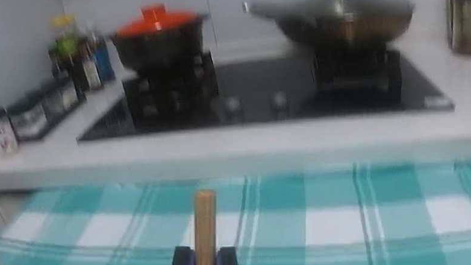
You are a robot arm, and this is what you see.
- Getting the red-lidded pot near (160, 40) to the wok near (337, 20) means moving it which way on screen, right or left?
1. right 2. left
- 1. right
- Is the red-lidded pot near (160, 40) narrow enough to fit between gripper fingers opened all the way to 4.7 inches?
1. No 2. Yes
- 1. No
